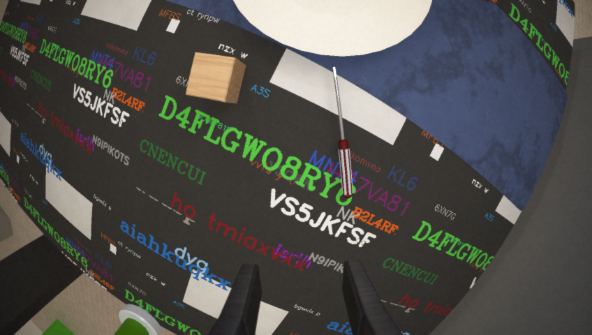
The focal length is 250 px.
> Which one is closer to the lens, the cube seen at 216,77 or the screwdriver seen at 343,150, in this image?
The cube
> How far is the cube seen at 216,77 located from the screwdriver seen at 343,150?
5.6 in
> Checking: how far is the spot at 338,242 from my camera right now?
11.1 in
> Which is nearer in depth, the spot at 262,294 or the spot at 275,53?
The spot at 275,53
